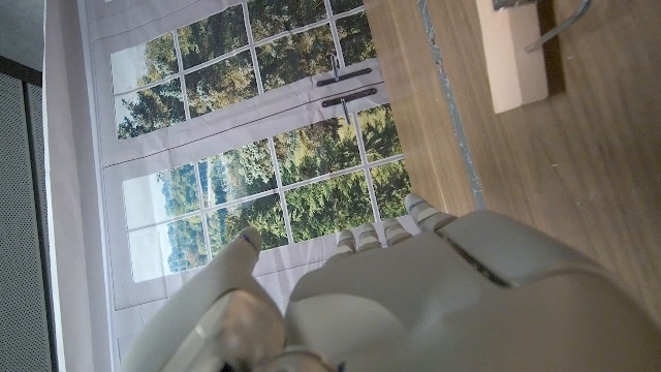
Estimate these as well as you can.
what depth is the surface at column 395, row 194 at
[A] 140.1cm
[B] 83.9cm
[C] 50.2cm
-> [C] 50.2cm
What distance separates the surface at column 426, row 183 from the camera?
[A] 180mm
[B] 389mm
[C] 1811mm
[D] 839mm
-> [B] 389mm
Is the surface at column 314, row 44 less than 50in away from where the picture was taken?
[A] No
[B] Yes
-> [B] Yes
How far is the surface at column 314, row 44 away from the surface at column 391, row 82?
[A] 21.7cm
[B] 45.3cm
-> [A] 21.7cm
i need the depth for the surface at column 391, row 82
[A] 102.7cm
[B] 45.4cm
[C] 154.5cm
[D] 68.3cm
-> [B] 45.4cm
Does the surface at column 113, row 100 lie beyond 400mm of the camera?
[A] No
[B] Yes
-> [B] Yes
